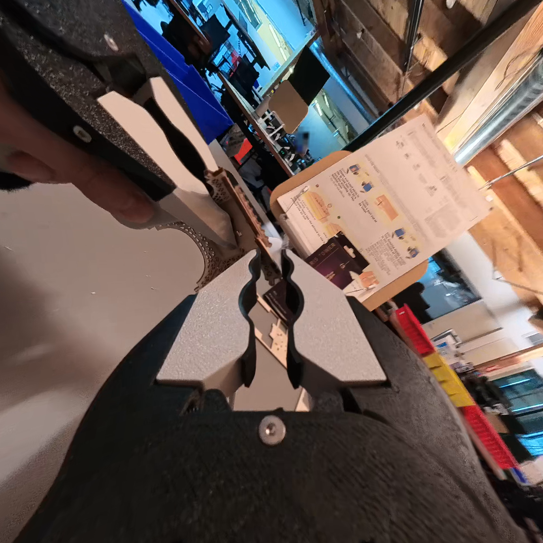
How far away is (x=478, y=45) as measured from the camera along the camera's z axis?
0.67m

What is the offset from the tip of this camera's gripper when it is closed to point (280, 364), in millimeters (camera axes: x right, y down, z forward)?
(15, 164, 215)

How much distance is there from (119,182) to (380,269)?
0.49 m

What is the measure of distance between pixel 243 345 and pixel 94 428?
40 millimetres

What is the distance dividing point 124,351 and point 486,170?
19.905 ft

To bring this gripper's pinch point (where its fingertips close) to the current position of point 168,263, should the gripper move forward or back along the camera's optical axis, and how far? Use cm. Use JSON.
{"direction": "forward", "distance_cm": 14.6}

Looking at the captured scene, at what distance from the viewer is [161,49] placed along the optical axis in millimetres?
564

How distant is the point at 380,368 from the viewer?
6.6 cm

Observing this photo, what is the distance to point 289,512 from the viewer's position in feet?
0.13

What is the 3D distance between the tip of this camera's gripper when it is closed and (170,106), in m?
0.10

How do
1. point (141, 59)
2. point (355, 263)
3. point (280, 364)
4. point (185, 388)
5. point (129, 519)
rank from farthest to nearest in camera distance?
1. point (355, 263)
2. point (280, 364)
3. point (141, 59)
4. point (185, 388)
5. point (129, 519)

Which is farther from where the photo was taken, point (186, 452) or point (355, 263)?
point (355, 263)

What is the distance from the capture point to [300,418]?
0.170ft

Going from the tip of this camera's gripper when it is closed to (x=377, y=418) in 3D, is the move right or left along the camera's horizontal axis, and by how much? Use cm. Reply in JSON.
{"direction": "right", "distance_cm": 2.6}

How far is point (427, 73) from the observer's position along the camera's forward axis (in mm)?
4317

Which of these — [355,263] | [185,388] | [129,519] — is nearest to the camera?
[129,519]

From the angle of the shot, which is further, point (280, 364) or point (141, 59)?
point (280, 364)

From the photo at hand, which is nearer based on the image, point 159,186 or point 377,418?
point 377,418

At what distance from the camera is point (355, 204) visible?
0.51 metres

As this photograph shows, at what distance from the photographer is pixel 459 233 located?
51.2 cm

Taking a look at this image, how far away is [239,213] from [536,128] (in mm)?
4989

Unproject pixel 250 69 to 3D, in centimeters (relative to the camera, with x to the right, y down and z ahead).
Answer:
(-34.8, -342.3, 386.5)

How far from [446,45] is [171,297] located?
206.32 inches

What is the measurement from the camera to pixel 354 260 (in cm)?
46.9

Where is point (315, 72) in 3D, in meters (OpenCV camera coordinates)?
(0.310, -1.413, 1.618)

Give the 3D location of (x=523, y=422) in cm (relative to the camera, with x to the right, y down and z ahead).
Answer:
(539.3, 321.8, 486.8)

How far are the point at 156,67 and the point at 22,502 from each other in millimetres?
248
